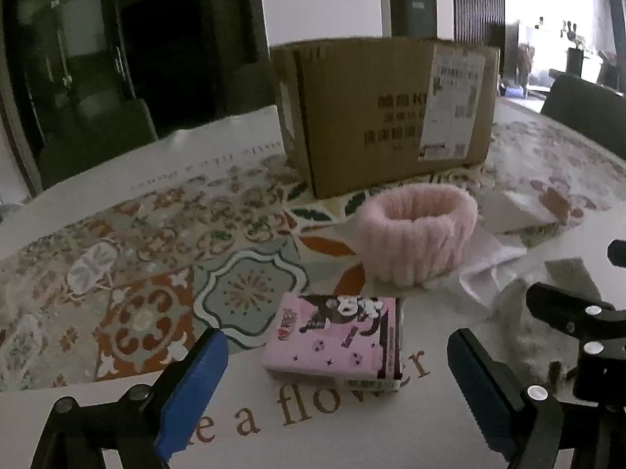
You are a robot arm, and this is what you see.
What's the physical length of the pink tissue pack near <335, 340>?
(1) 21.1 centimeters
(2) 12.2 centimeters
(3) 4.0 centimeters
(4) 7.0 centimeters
4
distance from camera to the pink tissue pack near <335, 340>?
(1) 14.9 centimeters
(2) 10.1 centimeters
1
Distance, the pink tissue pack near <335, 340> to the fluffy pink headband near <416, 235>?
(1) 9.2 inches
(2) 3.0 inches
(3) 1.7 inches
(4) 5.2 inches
2
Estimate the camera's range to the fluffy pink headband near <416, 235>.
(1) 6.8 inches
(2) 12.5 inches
1
